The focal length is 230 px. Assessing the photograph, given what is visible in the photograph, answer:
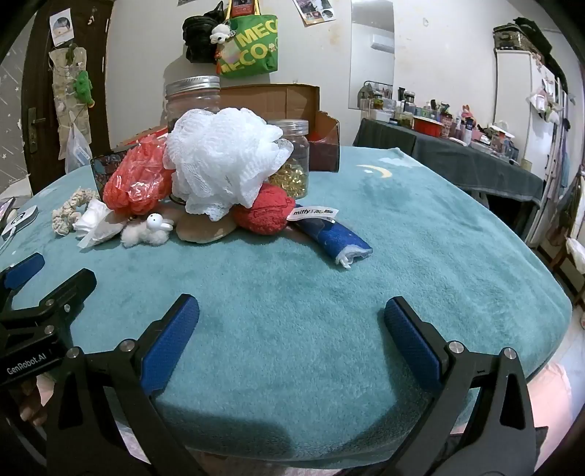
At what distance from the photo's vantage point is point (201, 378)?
75 millimetres

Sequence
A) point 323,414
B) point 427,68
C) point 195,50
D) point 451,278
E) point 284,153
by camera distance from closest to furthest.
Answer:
point 323,414
point 451,278
point 284,153
point 195,50
point 427,68

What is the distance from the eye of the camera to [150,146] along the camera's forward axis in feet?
0.48

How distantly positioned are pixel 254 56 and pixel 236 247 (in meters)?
1.18

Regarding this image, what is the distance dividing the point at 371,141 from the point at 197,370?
1256 mm

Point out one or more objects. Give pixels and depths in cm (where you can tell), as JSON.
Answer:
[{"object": "small white plush lamb", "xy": [150, 231], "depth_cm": 14.9}, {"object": "red knitted ball", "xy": [263, 212], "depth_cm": 15.2}, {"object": "tag", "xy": [313, 213], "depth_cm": 15.1}, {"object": "white mesh bath puff", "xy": [223, 161]}]

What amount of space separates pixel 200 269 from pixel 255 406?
0.09 m

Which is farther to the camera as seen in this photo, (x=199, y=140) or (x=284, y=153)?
(x=284, y=153)

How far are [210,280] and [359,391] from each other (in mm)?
100

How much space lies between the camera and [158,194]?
157 mm

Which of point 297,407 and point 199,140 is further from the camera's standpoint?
point 199,140

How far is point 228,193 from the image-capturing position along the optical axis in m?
0.14

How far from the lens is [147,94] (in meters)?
1.08

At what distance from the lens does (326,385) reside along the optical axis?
0.247 ft

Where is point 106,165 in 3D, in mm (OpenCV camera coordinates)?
(-212, -78, 188)

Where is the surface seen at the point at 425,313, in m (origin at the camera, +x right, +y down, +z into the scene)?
(0.074, 0.044, 0.103)

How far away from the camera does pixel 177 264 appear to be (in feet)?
0.45

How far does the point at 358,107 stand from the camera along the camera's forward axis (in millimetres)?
1205
